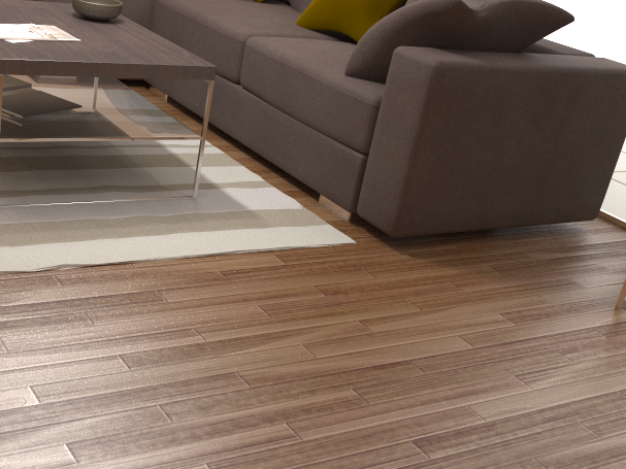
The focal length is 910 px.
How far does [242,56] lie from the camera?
443cm

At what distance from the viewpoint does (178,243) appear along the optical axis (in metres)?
3.29

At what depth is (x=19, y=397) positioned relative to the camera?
2225 mm

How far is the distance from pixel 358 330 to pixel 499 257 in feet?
3.58

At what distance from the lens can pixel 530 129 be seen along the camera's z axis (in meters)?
3.81

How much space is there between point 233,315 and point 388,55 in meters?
1.43

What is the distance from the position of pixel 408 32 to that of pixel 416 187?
2.00 ft

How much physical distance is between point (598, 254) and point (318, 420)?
6.97 feet

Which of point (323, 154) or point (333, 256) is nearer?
point (333, 256)

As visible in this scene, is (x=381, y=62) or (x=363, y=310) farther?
(x=381, y=62)

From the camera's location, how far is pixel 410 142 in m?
3.50

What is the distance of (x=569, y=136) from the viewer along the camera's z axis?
3.97 meters

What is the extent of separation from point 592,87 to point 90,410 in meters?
2.61

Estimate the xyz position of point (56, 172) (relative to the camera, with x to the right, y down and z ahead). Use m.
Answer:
(-1.06, -0.26, 3.72)

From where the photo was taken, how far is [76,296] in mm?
2780

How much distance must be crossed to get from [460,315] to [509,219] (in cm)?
90

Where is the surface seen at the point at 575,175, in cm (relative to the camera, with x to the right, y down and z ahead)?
(114, -25, 411)

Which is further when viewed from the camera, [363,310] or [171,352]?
[363,310]

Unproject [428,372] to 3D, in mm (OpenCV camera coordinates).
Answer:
(346, 417, 2784)

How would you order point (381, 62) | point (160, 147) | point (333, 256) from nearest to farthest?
point (333, 256), point (381, 62), point (160, 147)

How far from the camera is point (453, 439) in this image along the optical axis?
8.08 ft

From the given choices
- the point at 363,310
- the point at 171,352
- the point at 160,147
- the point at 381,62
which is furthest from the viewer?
the point at 160,147

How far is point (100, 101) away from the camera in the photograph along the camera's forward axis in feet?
12.7
